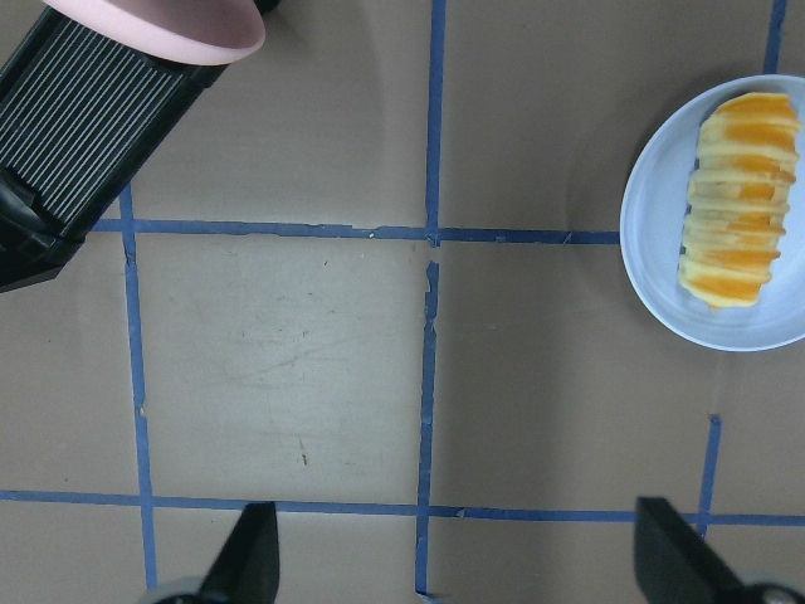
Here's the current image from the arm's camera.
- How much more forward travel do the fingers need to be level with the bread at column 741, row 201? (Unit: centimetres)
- Around 25.1 centimetres.
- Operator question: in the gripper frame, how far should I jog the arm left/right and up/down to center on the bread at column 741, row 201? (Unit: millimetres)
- 214 millimetres to the right / 100 millimetres up.
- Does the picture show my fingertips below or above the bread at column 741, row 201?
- Below.
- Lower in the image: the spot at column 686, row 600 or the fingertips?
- The spot at column 686, row 600.
